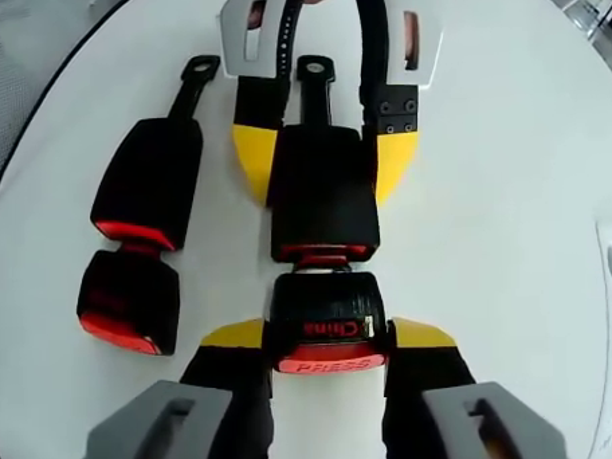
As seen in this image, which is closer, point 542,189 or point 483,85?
point 542,189

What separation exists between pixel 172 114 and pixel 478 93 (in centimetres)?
25.9

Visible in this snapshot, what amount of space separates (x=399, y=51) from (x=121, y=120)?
0.187 metres

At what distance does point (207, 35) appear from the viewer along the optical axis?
20.0 cm

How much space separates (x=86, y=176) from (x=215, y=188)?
0.322 ft

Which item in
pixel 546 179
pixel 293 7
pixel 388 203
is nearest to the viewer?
pixel 293 7

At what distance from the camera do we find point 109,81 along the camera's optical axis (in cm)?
17.6

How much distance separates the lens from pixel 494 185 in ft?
0.572

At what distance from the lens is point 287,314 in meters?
0.113

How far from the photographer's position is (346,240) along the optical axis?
0.122 m

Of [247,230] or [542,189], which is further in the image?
[542,189]

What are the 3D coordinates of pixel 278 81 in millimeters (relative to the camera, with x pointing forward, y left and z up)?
(103, 12, 59)

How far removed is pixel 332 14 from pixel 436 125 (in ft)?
0.522

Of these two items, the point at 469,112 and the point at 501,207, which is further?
the point at 469,112

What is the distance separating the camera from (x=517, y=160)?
187 millimetres

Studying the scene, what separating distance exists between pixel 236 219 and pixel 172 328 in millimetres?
66

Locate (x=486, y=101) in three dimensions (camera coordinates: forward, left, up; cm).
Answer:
(20.5, -16.8, 11.5)

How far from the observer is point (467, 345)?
136 mm

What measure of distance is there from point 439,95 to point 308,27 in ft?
0.436

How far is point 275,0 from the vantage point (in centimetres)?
8.1

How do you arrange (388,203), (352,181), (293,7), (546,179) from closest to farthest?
(293,7)
(352,181)
(388,203)
(546,179)

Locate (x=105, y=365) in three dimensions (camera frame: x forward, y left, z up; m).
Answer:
(0.114, 0.110, -0.078)

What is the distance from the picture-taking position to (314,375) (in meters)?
0.126
